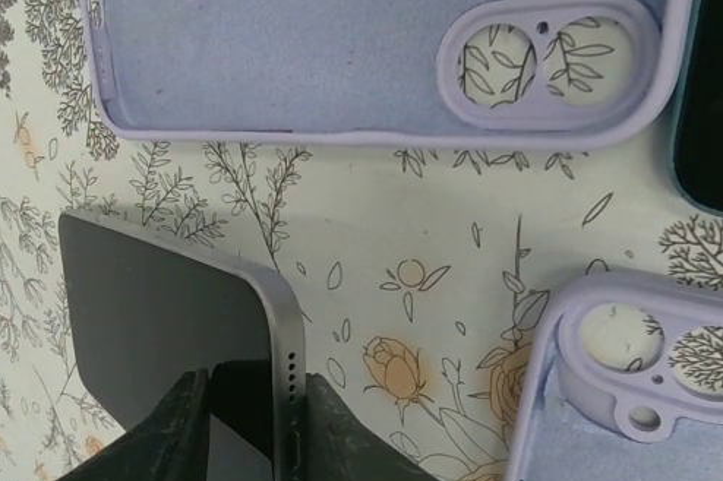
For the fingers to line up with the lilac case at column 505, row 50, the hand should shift 5.0 cm right.
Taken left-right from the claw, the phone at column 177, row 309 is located 2.1 cm left.
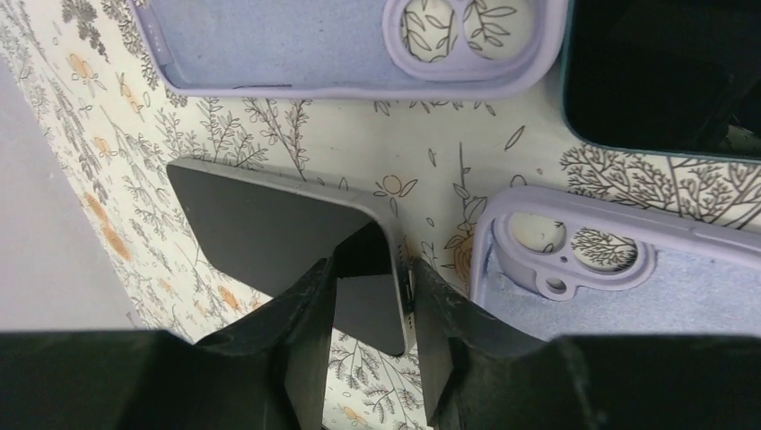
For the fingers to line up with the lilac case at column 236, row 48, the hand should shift 5.0 cm left.
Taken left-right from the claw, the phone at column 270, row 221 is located 4.8 cm left.
